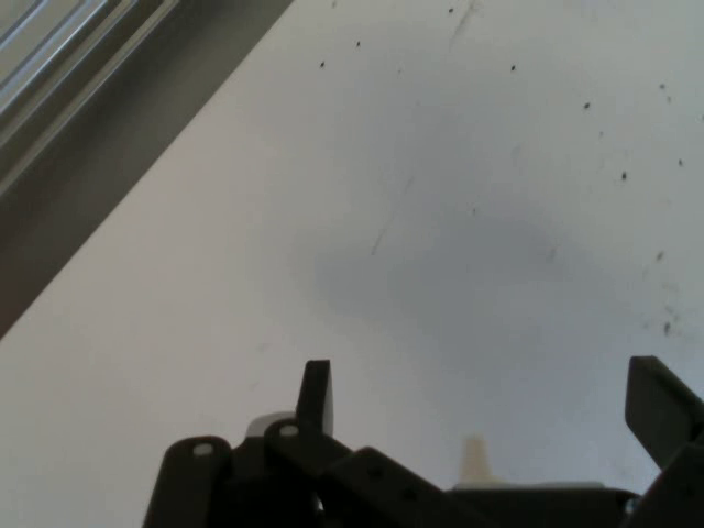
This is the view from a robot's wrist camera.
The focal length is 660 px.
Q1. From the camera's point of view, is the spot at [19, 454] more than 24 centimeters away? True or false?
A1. True

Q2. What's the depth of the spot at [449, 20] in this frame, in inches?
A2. 16.6 inches

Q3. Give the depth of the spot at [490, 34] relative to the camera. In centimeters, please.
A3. 41.1 centimeters

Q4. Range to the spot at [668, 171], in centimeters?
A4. 35.7 centimeters

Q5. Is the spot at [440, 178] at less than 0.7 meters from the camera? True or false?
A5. True

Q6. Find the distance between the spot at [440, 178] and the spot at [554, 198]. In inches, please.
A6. 2.5 inches

